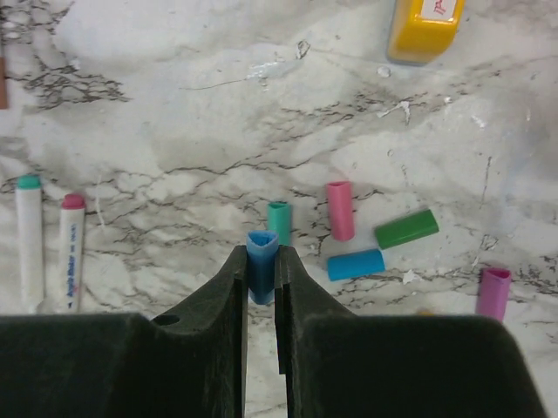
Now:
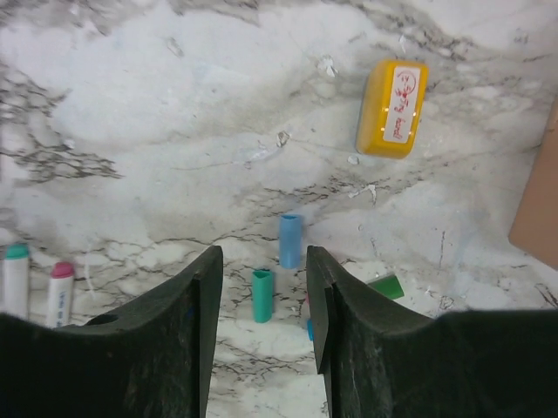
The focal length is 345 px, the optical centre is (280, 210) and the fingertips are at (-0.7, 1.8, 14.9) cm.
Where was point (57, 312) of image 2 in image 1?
[69, 245]
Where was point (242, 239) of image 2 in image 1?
[257, 168]
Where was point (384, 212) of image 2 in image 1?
[418, 133]
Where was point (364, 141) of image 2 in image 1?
[397, 33]
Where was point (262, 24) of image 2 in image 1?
out of view
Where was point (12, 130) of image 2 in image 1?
[18, 51]
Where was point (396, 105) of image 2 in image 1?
out of view
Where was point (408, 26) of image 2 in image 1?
out of view
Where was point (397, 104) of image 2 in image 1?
out of view
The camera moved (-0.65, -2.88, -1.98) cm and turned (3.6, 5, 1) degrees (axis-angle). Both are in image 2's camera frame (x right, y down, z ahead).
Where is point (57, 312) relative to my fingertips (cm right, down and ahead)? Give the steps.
In image 1: (69, 245)
Lens distortion: small
Without the rotation = (69, 245) rotated by (-3.6, -5, -1) degrees = (24, 274)
Disparity in y = 274 - 312 = -38 px
Pixels from centre = 274 - 210 = 64 px
Depth = (focal length · move down - pixels from centre · move ahead) / disparity = (345 · (-2.88) - 64 · (-1.98)) / (-38) = (-993.6 - (-126.72)) / (-38) = -866.88 / (-38) = 22.8 cm
Right of the camera ≈ -15.0 cm
Down from the camera ≈ 6.8 cm
From the fingertips = (right, down, depth) - fingertips = (-15.0, 6.8, 22.8) - (-0.7, 1.8, 14.9) = (-14.3, 5.0, 7.9) cm
Between the fingers? no
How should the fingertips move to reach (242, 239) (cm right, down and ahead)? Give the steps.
In image 1: (257, 168)
Lens distortion: small
Without the rotation = (257, 168) rotated by (-3.6, -5, -1) degrees = (226, 190)
Disparity in y = 190 - 239 = -49 px
Pixels from centre = 190 - 210 = -20 px
Depth = (focal length · move down - pixels from centre · move ahead) / disparity = (345 · (-2.88) - (-20) · (-1.98)) / (-49) = (-993.6 - 39.6) / (-49) = -1033.2 / (-49) = 21.1 cm
Right of the camera = (x - centre x) · depth / focal length = (242 - 280) · 21.1 / 345 = -2.3 cm
Down from the camera = (y - centre y) · depth / focal length = (239 - 210) · 21.1 / 345 = 1.8 cm
From the fingertips = (right, down, depth) - fingertips = (-2.3, 1.8, 21.1) - (-0.7, 1.8, 14.9) = (-1.6, 0.0, 6.2) cm
Between the fingers? no
